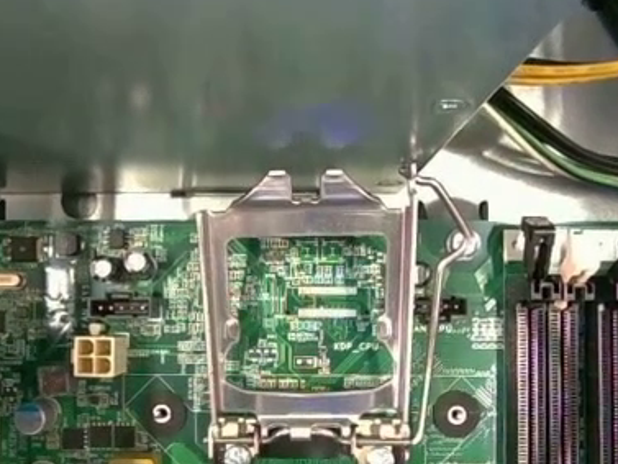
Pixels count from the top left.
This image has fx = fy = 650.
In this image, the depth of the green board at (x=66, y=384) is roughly 15.8 centimeters.
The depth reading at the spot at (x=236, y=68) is 8.8 centimeters.
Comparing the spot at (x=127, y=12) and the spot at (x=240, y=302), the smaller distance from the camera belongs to the spot at (x=127, y=12).
